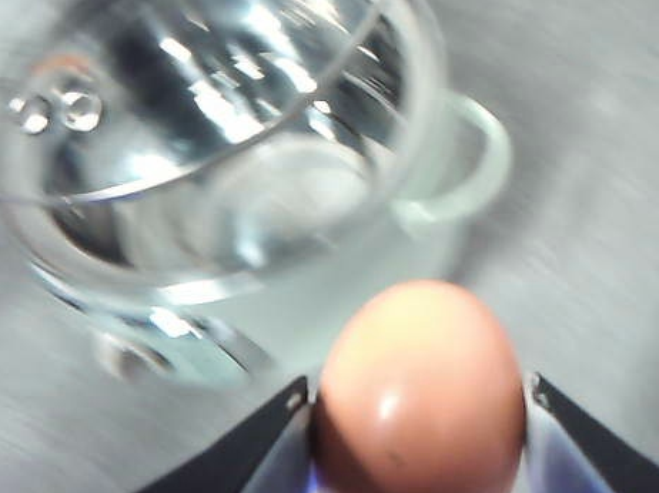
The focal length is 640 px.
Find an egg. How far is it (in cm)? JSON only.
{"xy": [418, 413], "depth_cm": 11.0}
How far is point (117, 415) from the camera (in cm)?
39.9
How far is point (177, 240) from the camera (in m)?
0.407
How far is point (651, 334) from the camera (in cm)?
37.9
